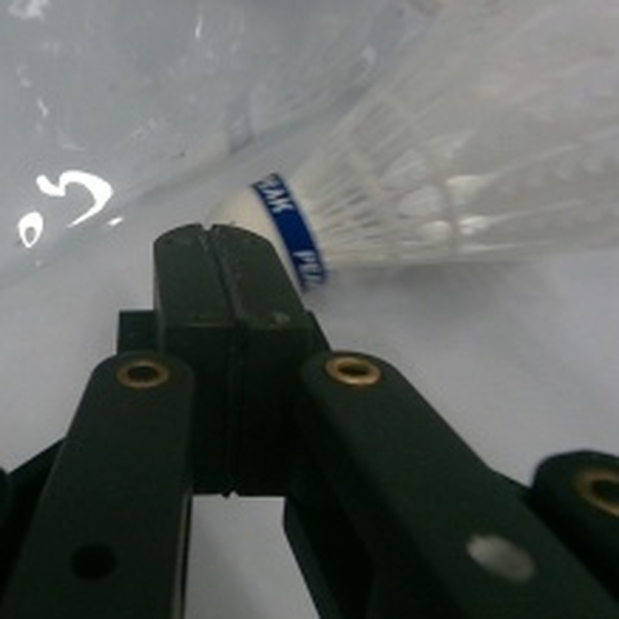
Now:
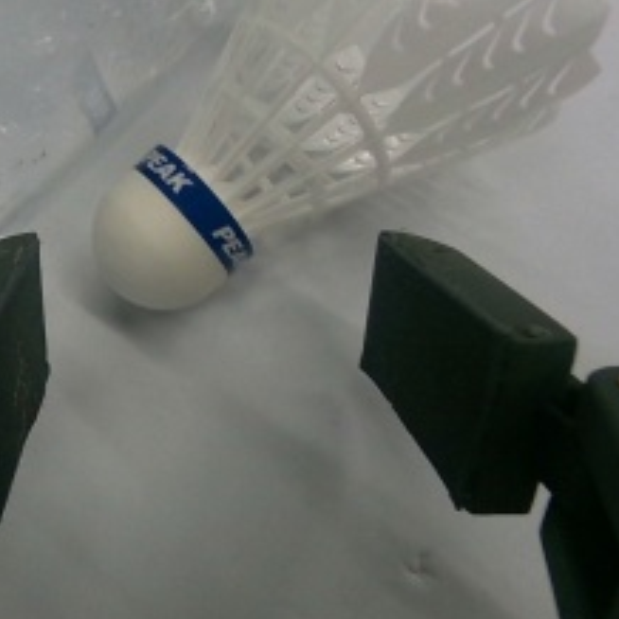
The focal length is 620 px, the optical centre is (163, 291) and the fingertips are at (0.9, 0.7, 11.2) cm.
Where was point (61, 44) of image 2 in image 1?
[223, 68]
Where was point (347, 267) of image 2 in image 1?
[410, 323]
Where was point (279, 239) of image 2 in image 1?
[353, 278]
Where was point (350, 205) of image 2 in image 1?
[423, 268]
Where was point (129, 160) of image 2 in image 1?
[248, 178]
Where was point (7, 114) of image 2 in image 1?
[160, 113]
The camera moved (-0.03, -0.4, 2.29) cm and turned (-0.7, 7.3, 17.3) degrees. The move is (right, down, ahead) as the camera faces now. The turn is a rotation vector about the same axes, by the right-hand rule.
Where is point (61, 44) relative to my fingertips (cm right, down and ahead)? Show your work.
In image 1: (223, 68)
Lens distortion: small
Corrected for the turn = (223, 68) rotated by (0.7, -7.3, -17.3) degrees = (74, 63)
Parallax in y = 63 − 44 = 19 px
Pixels from centre = 63 − 291 = -228 px
Depth = (focal length × move down − pixels from centre × move ahead) / parallax = (620 × (-0.4) − (-228) × 2.29) / 19 = (-248 − (-522.12)) / 19 = 274.12 / 19 = 14.4 cm
Right of the camera = (x − centre x) × depth / focal length = (61 − 163) × 14.4 / 620 = -2.4 cm
Down from the camera = (y − centre y) × depth / focal length = (44 − 291) × 14.4 / 620 = -5.7 cm
Offset = (right, down, depth) − fingertips = (-2.4, -5.7, 14.4) − (0.9, 0.7, 11.2) = (-3.3, -6.4, 3.2) cm
Between the fingers? no
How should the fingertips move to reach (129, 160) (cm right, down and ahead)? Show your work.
In image 1: (248, 178)
Lens distortion: small
Corrected for the turn = (248, 178) rotated by (0.7, -7.3, -17.3) degrees = (131, 163)
Parallax in y = 163 − 160 = 3 px, too small to triangulate
Depth by eye ≈ 13.6 cm
Right of the camera = (x − centre x) × depth / focal length = (129 − 163) × 13.6 / 620 = -0.7 cm
Down from the camera = (y − centre y) × depth / focal length = (160 − 291) × 13.6 / 620 = -2.9 cm
Offset = (right, down, depth) − fingertips = (-0.7, -2.9, 13.6) − (0.9, 0.7, 11.2) = (-1.6, -3.6, 2.4) cm
Between the fingers? no
